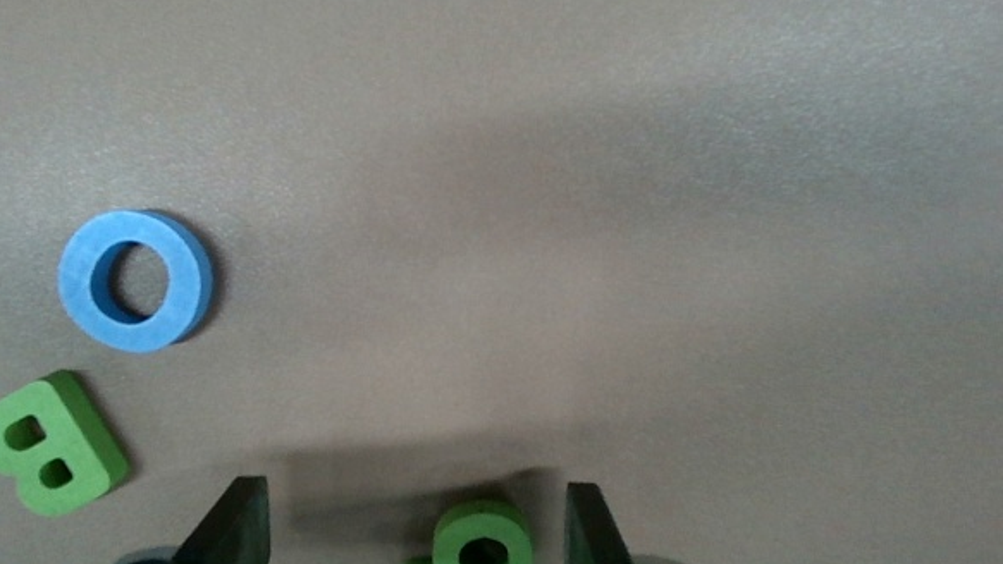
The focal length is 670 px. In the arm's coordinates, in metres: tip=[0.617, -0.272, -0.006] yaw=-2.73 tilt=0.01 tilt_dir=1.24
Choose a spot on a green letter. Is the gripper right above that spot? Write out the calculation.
Green letter: pixel (473, 556)
Going straight down, the gripper lands at: (416, 525)
Error right in the picture ≈ 0.014 m
Error up in the picture ≈ -0.006 m
Picture right, in the arm's axes = (cos(yaw), sin(yaw)) = (cos(-2.73), sin(-2.73)) = (-0.916, -0.400)
Picture up, in the arm's axes = (-sin(yaw), cos(yaw)) = (0.400, -0.916)
Move = error right × picture right + error up × picture up = 0.014 × (-0.916, -0.400) + (-0.006) × (0.400, -0.916) = (-0.015, 0.000) m
Target = tip + move = (0.617, -0.272) + (-0.015, 0.000) = (0.602, -0.272) m
Distance to move = √((-0.015)² + 0.000²) = 0.015 m
Lined up (within 0.02 m)? 0.015 < 0.02, so yes
